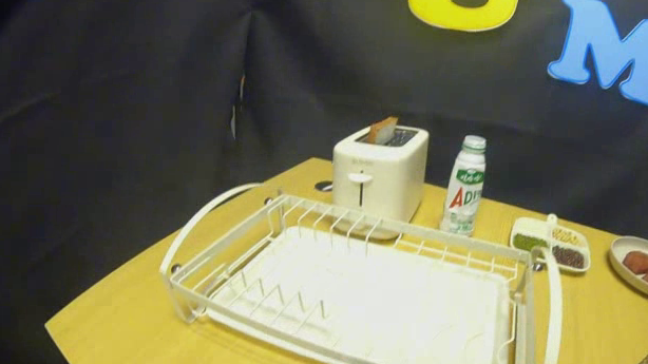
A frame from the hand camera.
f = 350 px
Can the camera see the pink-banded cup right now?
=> nope
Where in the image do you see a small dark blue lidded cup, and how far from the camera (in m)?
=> I can't answer that: there isn't a small dark blue lidded cup in the photo.
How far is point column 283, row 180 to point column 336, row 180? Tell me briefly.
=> About 0.300 meters.
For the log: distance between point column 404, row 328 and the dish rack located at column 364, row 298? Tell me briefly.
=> Approximately 0.071 meters.
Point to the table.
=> column 179, row 356
